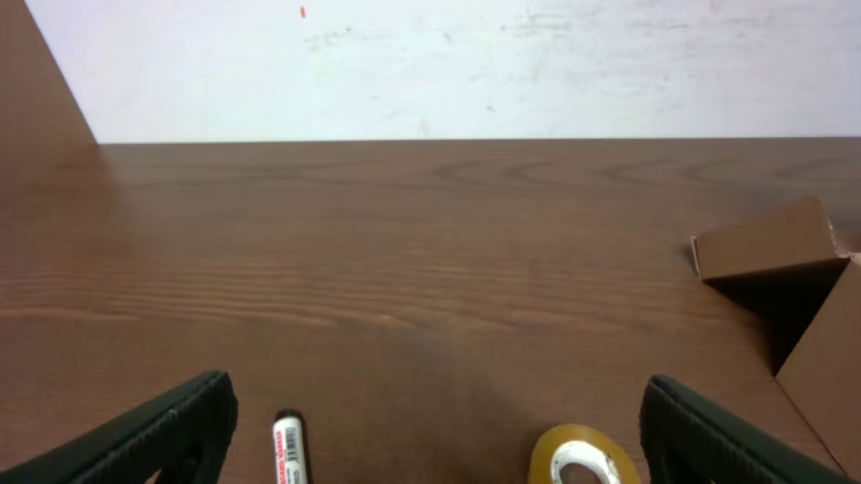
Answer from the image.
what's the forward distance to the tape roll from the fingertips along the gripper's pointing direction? 9.0 centimeters
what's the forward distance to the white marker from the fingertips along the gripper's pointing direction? 9.4 centimeters
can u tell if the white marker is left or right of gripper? left
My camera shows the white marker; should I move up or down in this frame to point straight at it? down
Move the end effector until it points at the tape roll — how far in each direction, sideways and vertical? right 7.4 centimeters, down 12.6 centimeters
